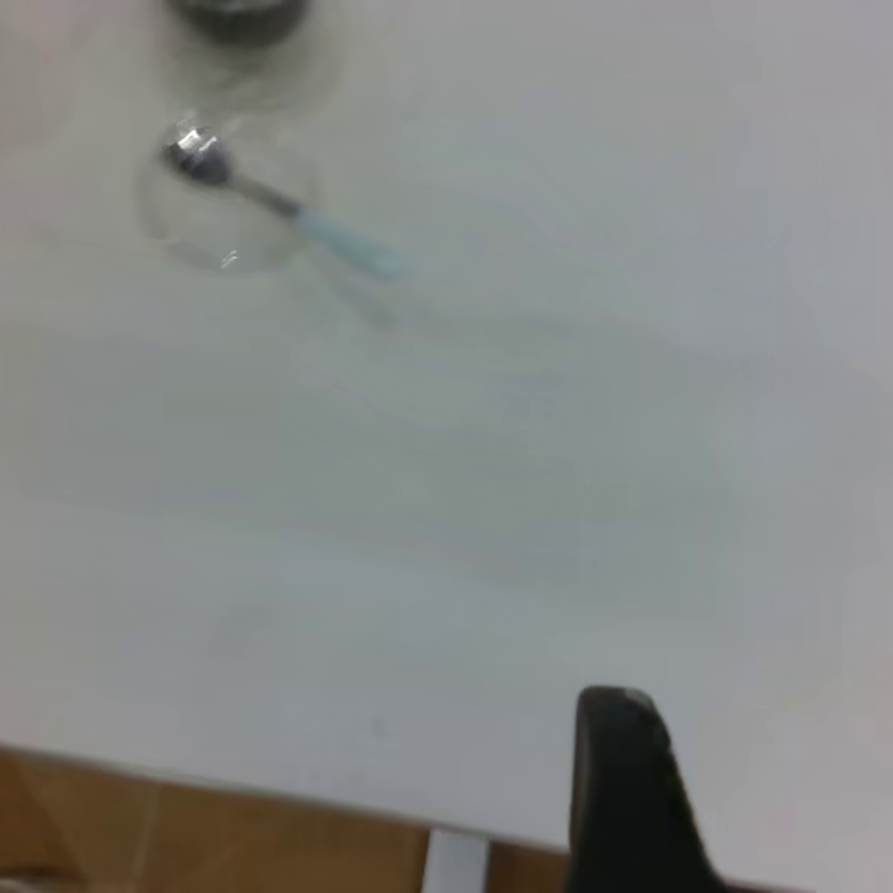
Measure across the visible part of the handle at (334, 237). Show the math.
Real span ≈ 6.0 cm
Edges: (297, 217), (403, 275)
Apparent span = √((403 − 297)² + (275 − 217)²) = 121 px
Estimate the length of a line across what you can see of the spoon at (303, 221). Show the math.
Real span ≈ 13.4 cm
Edges: (172, 134), (392, 280)
Apparent span = √((392 − 172)² + (280 − 134)²) = 264 px
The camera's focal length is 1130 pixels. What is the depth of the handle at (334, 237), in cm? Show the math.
Distance from the camera = focal length × real span / apparent span = 1130 × 6.0 / 121 = 56.0 cm
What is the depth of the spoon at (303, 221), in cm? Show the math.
Distance from the camera = focal length × real span / apparent span = 1130 × 13.4 / 264 = 57.4 cm
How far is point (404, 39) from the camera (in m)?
0.608
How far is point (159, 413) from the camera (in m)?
0.503
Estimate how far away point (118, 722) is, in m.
0.447
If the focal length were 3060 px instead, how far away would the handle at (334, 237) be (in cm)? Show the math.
Distance from the camera = focal length × real span / apparent span = 3060 × 6.0 / 121 = 151.7 cm
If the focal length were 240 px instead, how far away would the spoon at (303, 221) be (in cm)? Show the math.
Distance from the camera = focal length × real span / apparent span = 240 × 13.4 / 264 = 12.2 cm
